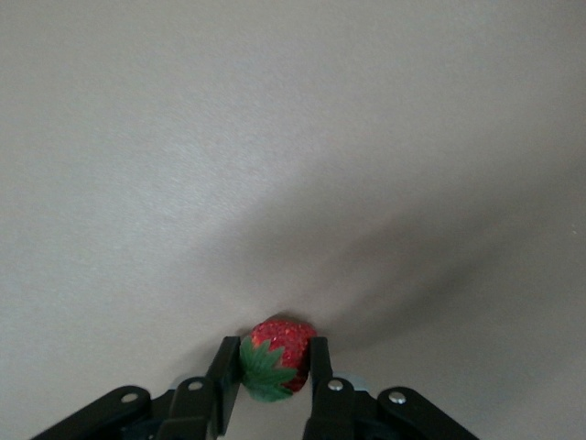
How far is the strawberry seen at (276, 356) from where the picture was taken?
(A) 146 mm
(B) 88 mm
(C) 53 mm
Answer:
(A) 146 mm
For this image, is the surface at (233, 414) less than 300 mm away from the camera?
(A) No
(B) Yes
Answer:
(B) Yes
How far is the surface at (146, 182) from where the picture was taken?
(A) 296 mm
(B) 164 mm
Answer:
(B) 164 mm
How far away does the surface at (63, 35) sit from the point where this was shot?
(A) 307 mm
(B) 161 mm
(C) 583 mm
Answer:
(B) 161 mm
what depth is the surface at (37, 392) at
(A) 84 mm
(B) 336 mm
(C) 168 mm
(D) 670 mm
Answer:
(C) 168 mm
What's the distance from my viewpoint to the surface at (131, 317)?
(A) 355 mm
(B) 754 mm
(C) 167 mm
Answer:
(C) 167 mm
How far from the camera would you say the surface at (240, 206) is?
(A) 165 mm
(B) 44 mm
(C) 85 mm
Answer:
(A) 165 mm
